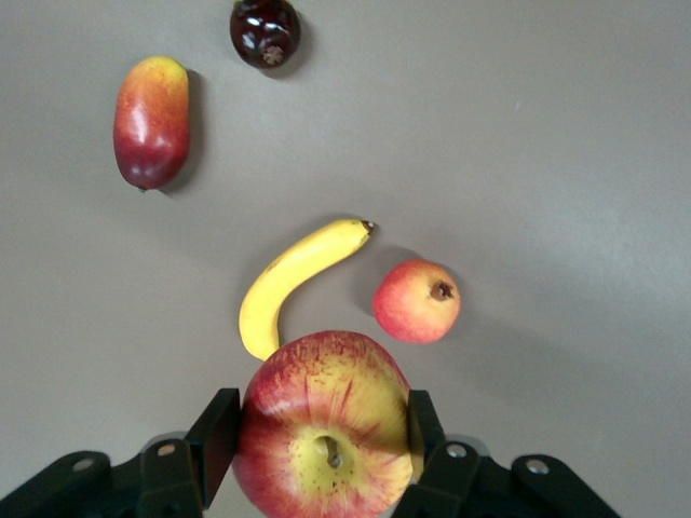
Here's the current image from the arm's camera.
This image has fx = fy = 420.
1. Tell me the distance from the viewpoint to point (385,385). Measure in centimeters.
14.9 cm
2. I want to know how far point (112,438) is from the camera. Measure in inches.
20.1 in
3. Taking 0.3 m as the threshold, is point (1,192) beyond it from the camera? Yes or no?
yes
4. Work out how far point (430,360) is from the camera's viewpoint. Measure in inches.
17.6 in
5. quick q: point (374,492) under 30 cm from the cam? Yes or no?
yes
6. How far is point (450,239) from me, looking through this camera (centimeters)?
41.6 cm
